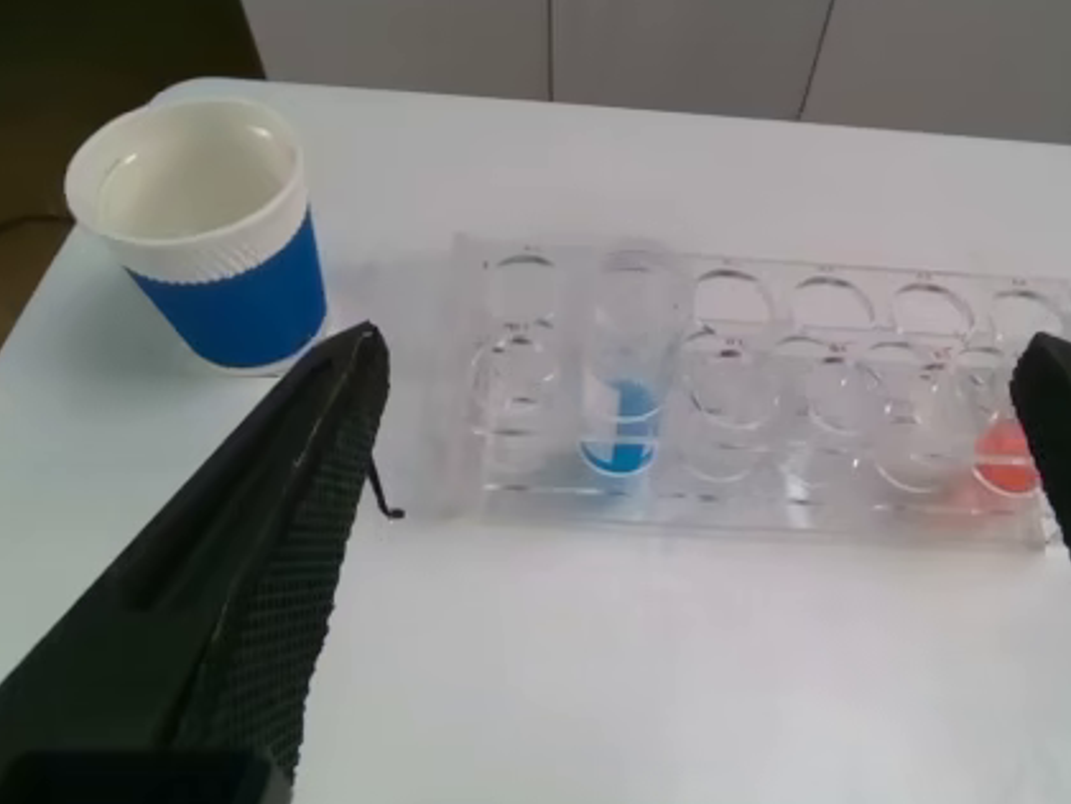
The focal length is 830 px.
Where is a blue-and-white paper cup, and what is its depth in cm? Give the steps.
Pixel: (187, 187)
Endpoints: (144, 291), (300, 152)
Span in the image = sqrt((300 - 144)^2 + (291 - 152)^2) = 209 px
Real span ≈ 7.3 cm
Distance from the camera = focal length * real span / span in the image = 830 * 7.3 / 209 = 29.0 cm
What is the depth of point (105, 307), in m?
0.356
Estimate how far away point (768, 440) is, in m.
0.288
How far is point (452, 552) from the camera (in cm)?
30.5
